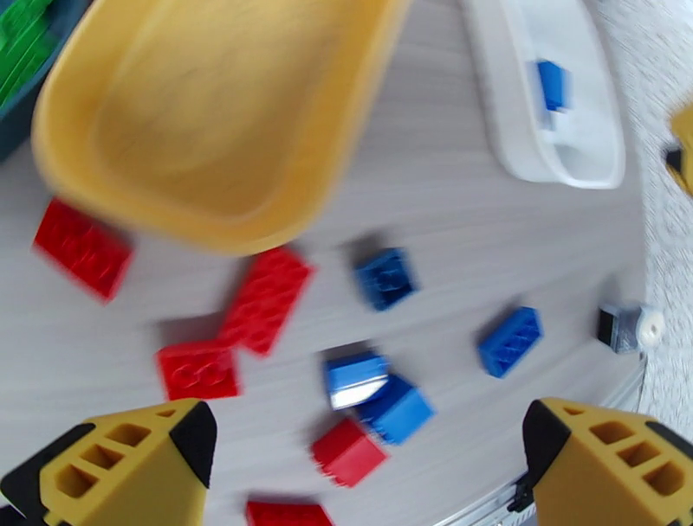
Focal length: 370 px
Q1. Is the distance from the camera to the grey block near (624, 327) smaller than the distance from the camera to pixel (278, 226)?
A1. nope

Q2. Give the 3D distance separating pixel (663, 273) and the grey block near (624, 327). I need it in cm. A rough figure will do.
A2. 29 cm

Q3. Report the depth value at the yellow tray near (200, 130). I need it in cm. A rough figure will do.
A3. 20 cm

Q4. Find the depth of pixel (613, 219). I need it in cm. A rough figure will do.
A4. 41 cm

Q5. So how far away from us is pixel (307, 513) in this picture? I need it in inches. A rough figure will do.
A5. 9 in

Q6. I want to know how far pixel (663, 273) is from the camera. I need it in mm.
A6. 484 mm

